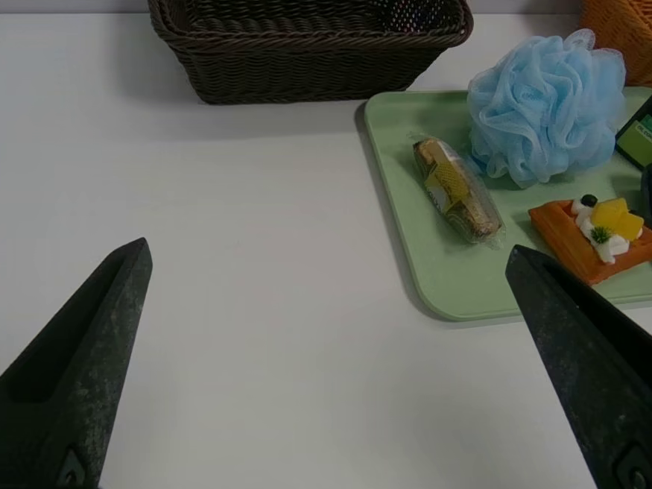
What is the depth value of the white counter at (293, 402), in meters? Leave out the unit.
0.354
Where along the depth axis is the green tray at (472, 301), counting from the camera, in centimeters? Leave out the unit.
40.8
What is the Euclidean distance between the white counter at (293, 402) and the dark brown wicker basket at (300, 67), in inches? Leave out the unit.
12.1
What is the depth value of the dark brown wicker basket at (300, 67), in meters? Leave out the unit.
0.456
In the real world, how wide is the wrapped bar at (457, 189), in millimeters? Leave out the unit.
43
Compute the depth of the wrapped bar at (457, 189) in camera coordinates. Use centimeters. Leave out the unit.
42.8
